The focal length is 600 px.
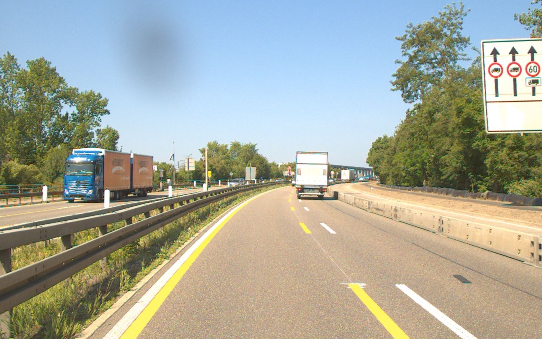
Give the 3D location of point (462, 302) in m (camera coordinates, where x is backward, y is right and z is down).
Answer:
(-7.66, 2.43, 1.61)

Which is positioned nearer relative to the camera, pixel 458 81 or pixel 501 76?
pixel 501 76

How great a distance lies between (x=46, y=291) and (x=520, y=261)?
9.16 meters

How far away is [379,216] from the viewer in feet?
86.3

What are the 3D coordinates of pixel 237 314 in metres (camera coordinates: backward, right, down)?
(-6.95, -0.39, 1.59)

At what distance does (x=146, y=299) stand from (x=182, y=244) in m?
6.19

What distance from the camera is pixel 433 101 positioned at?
64.7m

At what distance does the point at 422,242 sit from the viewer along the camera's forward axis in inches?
594

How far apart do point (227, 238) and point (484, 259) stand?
668 centimetres

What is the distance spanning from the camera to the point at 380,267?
1089cm

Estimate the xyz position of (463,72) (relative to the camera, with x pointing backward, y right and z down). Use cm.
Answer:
(-5167, 1640, -789)

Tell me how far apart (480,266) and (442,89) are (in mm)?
43730

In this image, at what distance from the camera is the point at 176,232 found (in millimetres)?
16145

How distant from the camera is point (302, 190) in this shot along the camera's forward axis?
1716 inches

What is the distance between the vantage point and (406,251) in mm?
13301

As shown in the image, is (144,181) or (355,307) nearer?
(355,307)

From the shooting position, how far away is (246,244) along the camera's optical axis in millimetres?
14506

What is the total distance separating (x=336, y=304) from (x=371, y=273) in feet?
8.84

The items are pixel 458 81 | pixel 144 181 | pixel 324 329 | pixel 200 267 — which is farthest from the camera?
pixel 144 181

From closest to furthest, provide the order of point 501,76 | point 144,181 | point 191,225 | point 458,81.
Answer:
1. point 191,225
2. point 501,76
3. point 458,81
4. point 144,181

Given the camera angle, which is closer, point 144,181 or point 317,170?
point 317,170

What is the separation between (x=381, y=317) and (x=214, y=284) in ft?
9.82

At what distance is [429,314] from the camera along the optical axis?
7079 millimetres
